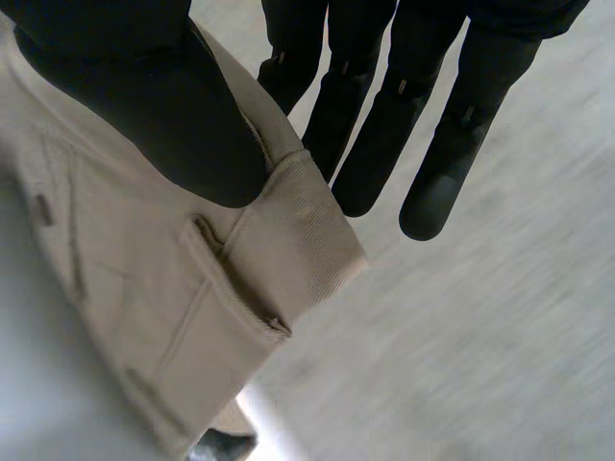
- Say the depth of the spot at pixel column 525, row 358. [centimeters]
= 43.9
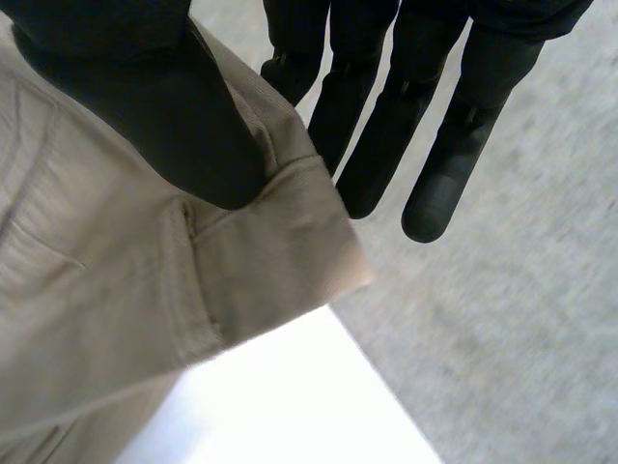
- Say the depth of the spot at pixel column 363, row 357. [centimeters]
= 68.0
